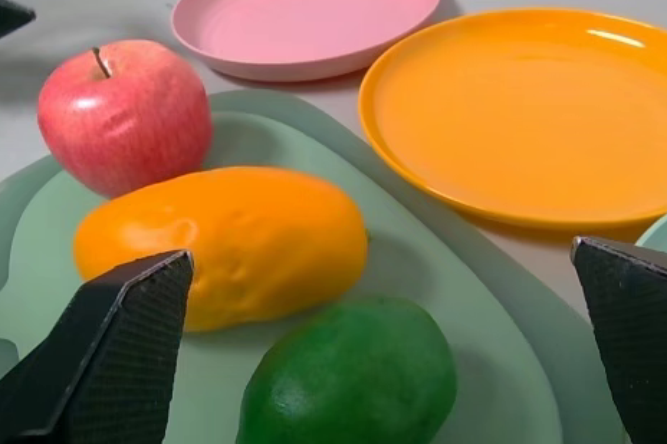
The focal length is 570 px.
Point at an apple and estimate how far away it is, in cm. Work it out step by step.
Position in the image: (125, 107)
Endpoints: (46, 142), (204, 89)
Size in pixels = √((204 - 46)² + (142 - 89)²) = 167 px
Real size ≈ 7.3 cm
Distance from the camera = focal length × real size / size in pixels = 570 × 7.3 / 167 = 24.9 cm
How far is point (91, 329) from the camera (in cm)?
6.8
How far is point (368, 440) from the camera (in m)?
0.143
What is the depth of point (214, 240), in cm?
18.4
